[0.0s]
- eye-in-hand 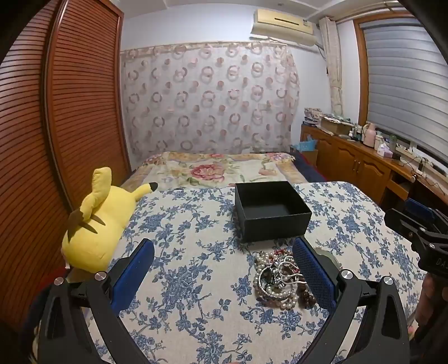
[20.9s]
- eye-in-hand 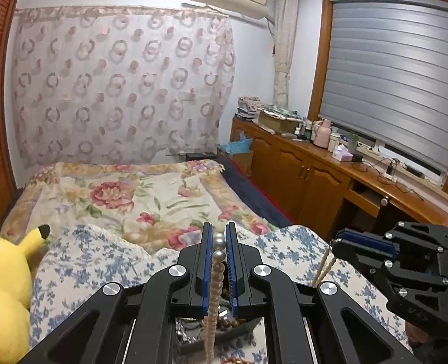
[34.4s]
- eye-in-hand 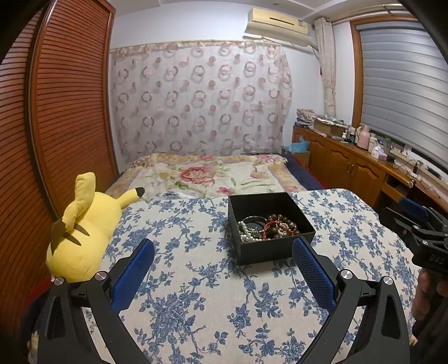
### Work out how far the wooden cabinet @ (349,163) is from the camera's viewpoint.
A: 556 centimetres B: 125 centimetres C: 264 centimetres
B

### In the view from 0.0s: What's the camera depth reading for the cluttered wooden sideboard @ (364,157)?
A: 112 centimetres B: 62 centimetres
A

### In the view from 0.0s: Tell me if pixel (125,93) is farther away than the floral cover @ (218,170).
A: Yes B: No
A

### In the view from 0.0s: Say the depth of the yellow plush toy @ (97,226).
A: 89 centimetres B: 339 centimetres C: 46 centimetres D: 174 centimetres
C

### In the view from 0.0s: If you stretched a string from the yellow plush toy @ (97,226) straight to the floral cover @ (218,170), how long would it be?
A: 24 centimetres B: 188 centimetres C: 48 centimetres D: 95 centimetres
D

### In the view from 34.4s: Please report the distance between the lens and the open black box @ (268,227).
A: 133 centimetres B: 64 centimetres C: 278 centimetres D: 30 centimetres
D

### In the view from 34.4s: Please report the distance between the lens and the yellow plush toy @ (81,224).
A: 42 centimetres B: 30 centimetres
A

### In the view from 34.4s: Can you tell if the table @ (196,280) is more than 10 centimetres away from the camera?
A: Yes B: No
A

